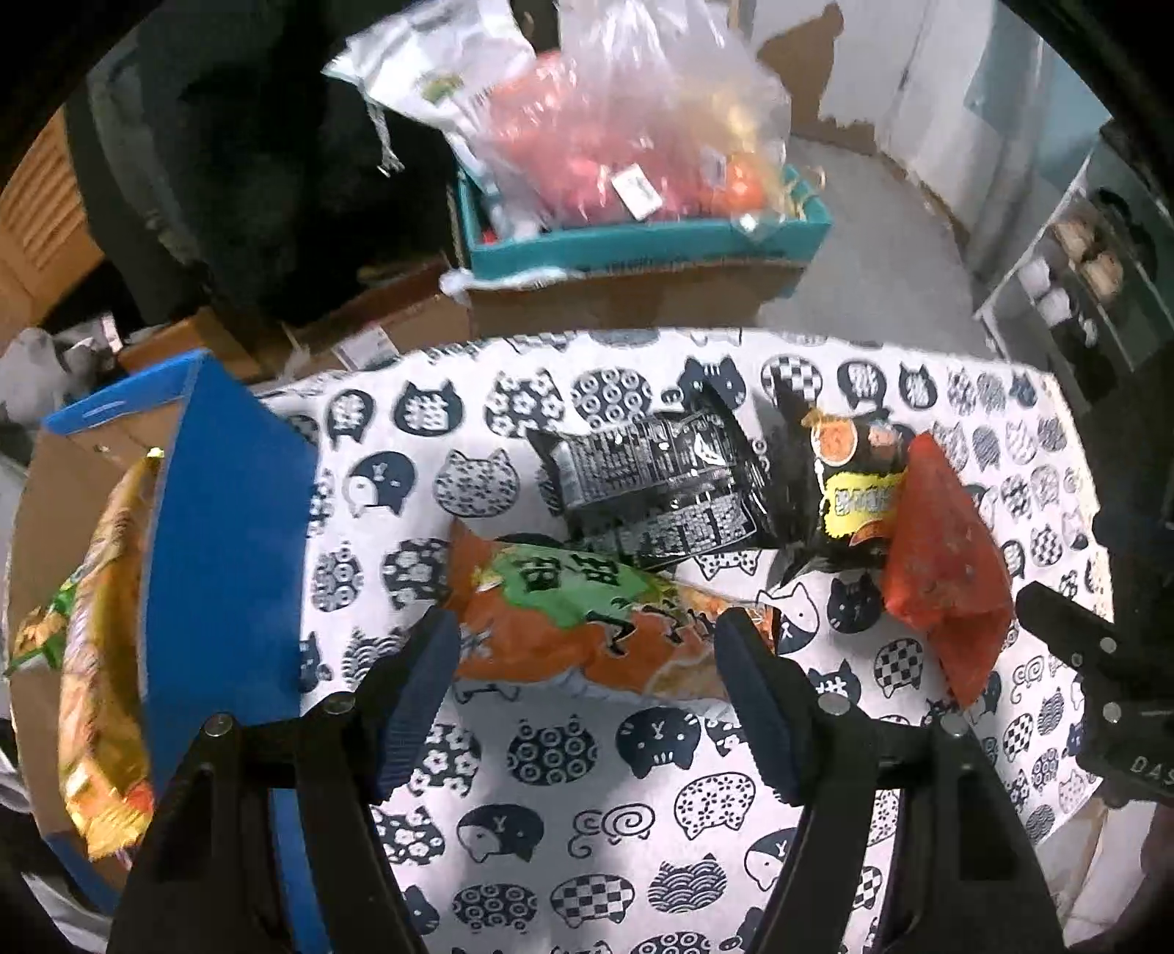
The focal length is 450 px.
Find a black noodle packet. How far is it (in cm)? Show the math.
Position in the image: (666, 488)
Edge pixels: (638, 420), (676, 563)
Apparent size = √((676 − 638)² + (563 − 420)²) = 148 px
Actual size ≈ 6.5 cm
Depth = focal length × actual size ÷ apparent size = 450 × 6.5 ÷ 148 = 19.8 cm
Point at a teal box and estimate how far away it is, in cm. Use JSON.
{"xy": [633, 246], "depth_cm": 33.1}
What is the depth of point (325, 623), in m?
0.192
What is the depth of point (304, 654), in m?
0.189
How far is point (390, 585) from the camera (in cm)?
19.5
